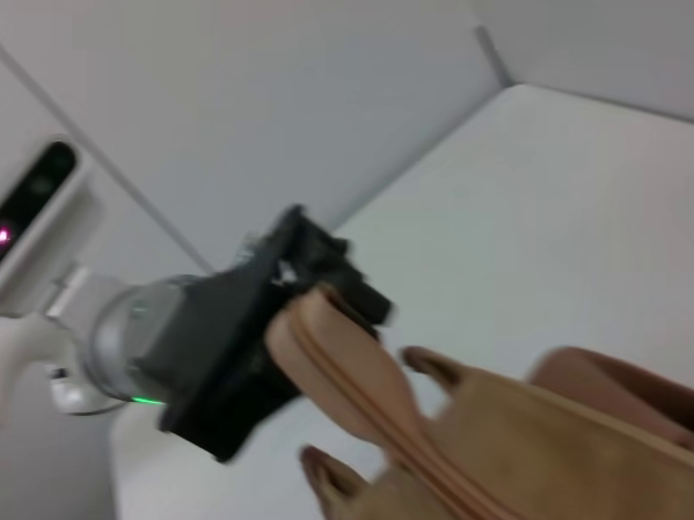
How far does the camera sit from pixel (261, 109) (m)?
Around 0.764 meters.
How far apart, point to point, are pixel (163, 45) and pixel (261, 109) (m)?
Around 0.118 meters.
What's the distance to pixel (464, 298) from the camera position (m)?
I'd say 0.587 meters.
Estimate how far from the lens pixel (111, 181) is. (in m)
0.731 meters from the camera.
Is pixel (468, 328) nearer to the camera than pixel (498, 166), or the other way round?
The nearer one is pixel (468, 328).
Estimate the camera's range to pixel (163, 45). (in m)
Estimated at 0.704 meters.
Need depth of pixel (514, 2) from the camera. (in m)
0.717 meters or so.
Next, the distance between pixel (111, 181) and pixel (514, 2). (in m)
It comes to 0.452 meters.
